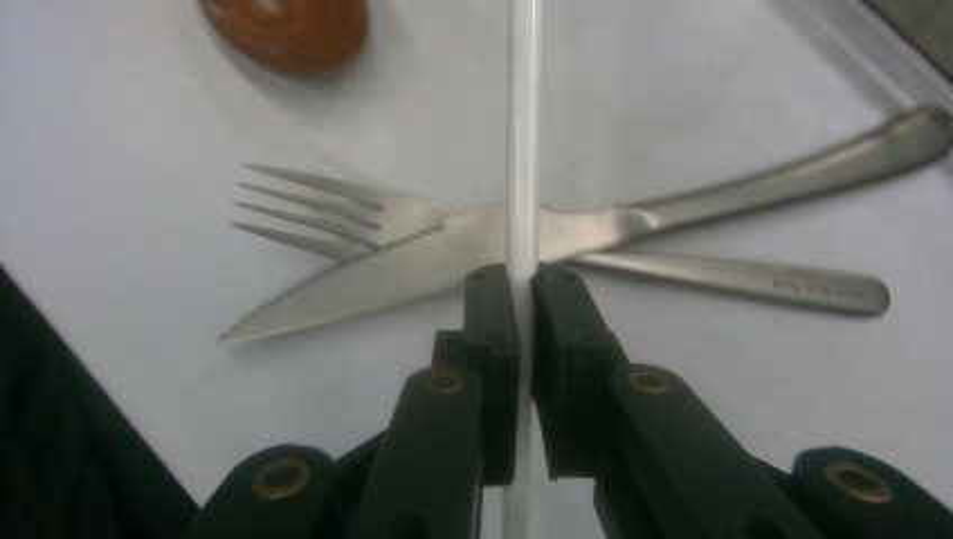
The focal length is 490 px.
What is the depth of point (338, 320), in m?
0.148
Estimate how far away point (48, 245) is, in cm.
14.8
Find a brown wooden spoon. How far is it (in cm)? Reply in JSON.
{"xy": [300, 37], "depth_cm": 13.6}
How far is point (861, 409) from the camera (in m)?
0.149
